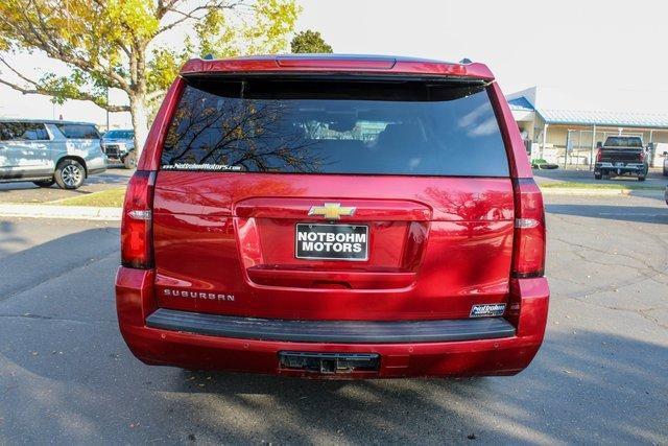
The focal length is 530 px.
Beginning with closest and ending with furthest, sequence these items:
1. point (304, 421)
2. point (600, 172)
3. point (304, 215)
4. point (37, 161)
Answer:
point (304, 215) → point (304, 421) → point (37, 161) → point (600, 172)

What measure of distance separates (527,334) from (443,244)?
644 millimetres

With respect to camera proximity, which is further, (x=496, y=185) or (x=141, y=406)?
(x=141, y=406)

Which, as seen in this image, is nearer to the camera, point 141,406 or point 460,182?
point 460,182

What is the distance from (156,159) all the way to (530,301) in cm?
204

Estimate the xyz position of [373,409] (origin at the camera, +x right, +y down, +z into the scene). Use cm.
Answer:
(24, 114, 323)

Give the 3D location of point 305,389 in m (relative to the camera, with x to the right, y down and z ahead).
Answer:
(-0.19, 1.08, 3.47)

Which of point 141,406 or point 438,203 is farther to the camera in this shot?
point 141,406

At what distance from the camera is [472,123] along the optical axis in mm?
2773

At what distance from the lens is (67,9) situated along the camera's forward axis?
31.7 feet

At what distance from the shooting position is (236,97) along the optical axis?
2826mm

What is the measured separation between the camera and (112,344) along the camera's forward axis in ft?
13.6

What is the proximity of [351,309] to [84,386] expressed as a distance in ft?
6.50

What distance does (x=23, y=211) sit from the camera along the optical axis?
1034 centimetres

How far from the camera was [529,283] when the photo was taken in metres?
2.70

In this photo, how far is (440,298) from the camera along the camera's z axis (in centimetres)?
267

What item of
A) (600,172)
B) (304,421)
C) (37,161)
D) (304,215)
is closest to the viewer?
(304,215)

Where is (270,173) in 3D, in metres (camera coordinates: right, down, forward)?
(-0.31, -0.24, 2.63)

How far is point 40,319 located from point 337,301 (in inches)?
130

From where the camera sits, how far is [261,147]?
106 inches

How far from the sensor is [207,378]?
3607 mm

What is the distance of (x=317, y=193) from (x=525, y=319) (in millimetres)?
1221

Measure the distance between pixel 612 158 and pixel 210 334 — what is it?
1013 inches
